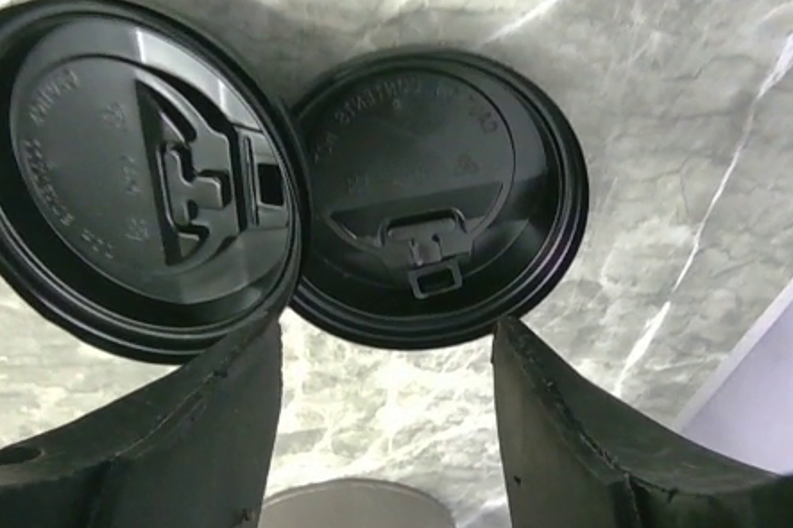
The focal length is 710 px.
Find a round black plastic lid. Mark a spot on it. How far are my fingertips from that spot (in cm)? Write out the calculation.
Where the fingertips would meet: at (387, 332), depth ≈ 14.9 cm
Round black plastic lid: at (444, 163), depth ≈ 19.6 cm
Ahead = object depth − fingertip depth = 19.6 − 14.9 = 4.7 cm
Right of the fingertips ≈ 1.4 cm
Down from the fingertips ≈ -4.1 cm
Distance = √(ahead² + right² + down²) = √(4.7² + 1.4² + (-4.1)²) = 6.4 cm
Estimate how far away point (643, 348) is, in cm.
26.1
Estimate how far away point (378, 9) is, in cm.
17.4
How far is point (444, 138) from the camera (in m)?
0.192
